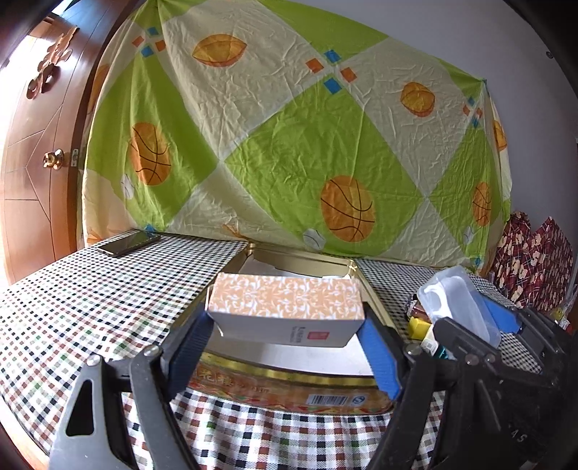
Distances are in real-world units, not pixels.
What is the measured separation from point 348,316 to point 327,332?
15mm

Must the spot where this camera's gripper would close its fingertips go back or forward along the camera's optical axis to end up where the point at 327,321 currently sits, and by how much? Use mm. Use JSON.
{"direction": "back", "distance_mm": 35}

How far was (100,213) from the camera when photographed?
0.469 m

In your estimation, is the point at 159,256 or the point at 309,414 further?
the point at 159,256

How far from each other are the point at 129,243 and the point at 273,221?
34.8 centimetres

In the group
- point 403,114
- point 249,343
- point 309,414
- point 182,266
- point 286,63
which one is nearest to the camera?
point 309,414

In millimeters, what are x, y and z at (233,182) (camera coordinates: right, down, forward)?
(-117, -154, 505)

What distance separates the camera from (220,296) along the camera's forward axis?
0.102m

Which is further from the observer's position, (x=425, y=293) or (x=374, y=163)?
(x=374, y=163)

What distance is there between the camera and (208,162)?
48.4cm

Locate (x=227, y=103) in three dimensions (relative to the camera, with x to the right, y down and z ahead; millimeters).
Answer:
(-129, -333, 425)

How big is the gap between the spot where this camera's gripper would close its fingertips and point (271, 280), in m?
0.028

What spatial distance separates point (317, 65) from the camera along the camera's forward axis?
411 mm

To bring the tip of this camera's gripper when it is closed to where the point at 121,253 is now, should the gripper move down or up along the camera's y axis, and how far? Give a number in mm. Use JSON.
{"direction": "up", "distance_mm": 23}

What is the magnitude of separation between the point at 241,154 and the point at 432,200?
21.31 inches

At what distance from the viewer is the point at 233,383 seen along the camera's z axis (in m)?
0.133

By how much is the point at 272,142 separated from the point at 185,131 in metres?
0.219

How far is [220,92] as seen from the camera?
1.359 feet

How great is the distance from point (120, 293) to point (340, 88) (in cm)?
61.9

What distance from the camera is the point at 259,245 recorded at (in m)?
0.409

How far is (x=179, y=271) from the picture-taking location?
13.76 inches

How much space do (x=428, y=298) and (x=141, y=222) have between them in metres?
0.612

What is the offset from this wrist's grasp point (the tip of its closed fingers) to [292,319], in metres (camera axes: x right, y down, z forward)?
(0.005, -0.003, -0.035)

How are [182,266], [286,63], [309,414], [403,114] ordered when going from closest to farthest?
[309,414], [182,266], [286,63], [403,114]

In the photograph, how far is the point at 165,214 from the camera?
486 mm

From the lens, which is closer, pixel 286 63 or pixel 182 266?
pixel 182 266

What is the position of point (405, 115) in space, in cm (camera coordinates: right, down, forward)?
(33.6, -36.3, 45.8)
